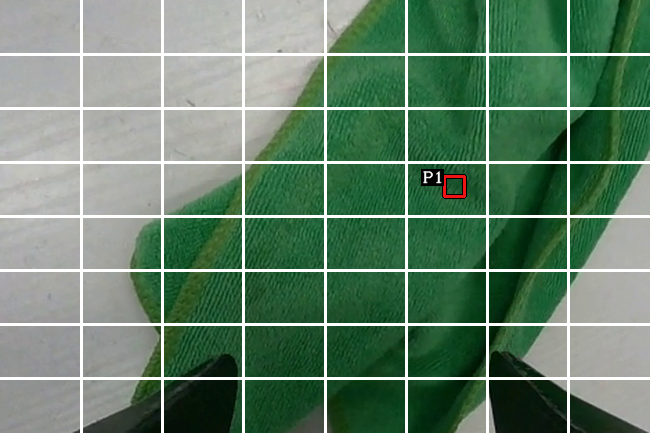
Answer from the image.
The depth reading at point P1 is 17 cm.
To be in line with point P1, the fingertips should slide 3 cm to the right.
